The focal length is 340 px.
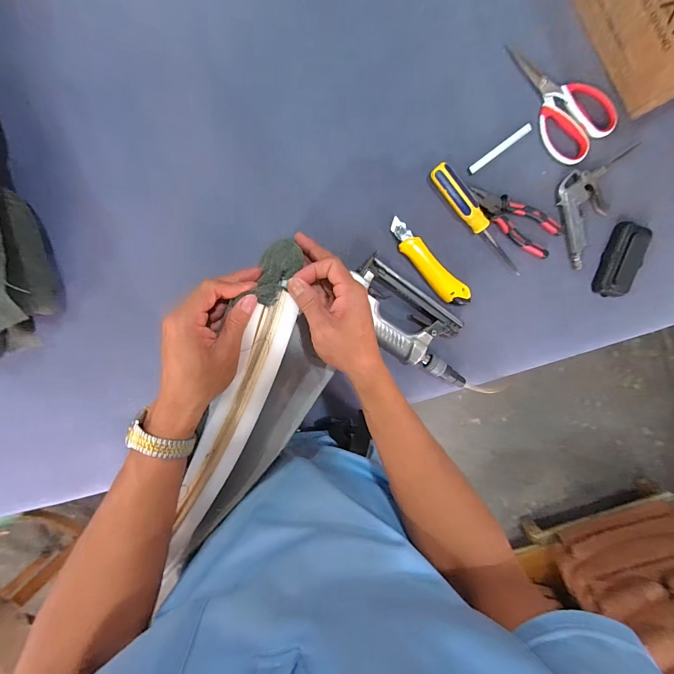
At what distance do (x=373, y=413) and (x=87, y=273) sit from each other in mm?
506

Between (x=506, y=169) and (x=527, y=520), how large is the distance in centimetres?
141.3

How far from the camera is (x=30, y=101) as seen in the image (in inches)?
19.05

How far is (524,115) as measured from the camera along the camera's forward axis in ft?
1.609

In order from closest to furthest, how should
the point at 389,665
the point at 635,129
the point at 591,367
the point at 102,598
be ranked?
1. the point at 389,665
2. the point at 102,598
3. the point at 635,129
4. the point at 591,367

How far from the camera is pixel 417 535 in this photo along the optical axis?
0.329m

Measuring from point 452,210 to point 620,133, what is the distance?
26.6cm

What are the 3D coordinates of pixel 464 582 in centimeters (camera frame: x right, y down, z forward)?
(11.3, 21.6, 29.7)

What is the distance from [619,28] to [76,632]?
853 mm

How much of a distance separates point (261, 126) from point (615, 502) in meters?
1.796

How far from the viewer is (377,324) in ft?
1.681

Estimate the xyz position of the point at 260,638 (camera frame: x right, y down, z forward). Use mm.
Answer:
(-46, 182, 204)

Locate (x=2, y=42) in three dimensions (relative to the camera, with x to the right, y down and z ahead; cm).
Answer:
(-47.4, -41.7, 47.8)

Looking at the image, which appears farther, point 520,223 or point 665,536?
point 665,536

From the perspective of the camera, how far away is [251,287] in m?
0.326

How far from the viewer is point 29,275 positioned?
1.527 feet

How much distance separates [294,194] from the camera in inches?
19.75

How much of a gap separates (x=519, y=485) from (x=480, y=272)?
4.029ft

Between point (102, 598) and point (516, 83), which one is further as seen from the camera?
point (516, 83)

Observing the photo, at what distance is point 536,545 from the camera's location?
50.05 inches

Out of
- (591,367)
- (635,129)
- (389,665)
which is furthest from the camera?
(591,367)

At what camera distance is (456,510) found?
31.7 cm

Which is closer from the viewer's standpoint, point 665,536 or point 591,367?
point 665,536
